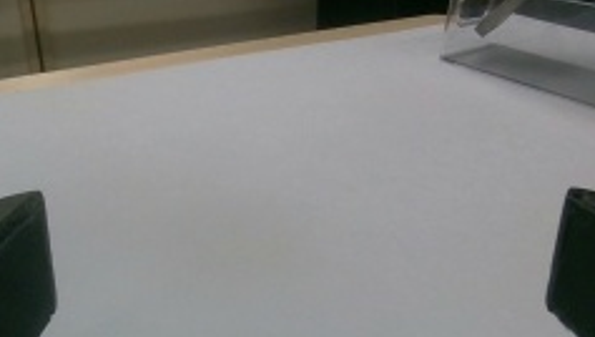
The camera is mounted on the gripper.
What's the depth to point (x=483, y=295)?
It's about 23.2 cm away.
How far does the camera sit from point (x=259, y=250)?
Approximately 24.7 cm.
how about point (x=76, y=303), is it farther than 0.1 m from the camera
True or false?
true
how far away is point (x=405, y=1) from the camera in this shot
Around 159.3 cm.
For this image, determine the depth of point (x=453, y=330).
The camera is 21.3 cm from point (x=453, y=330).
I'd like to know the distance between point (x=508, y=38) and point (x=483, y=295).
Estimated: 30.7 cm.
